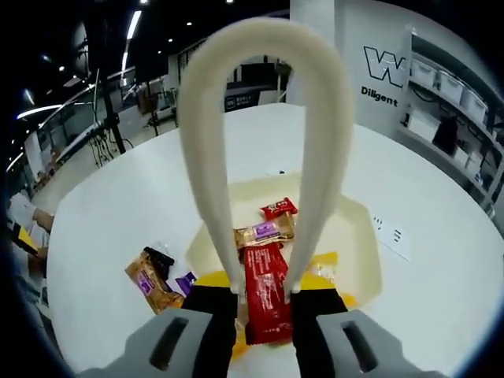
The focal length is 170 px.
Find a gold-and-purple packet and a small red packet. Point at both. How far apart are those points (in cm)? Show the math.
Gold-and-purple packet: pixel (279, 228), depth ≈ 18.3 cm
Small red packet: pixel (273, 210), depth ≈ 20.7 cm
Offset in the image plane ≈ 1.9 cm
Depth offset = 20.7 − 18.3 = 2.4 cm
Total distance = √(offset in the image plane² + depth offset²) = √(1.9² + 2.4²) = 3.1 cm
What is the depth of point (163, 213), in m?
0.226
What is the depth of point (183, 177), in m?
0.296
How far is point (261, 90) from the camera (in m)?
1.945
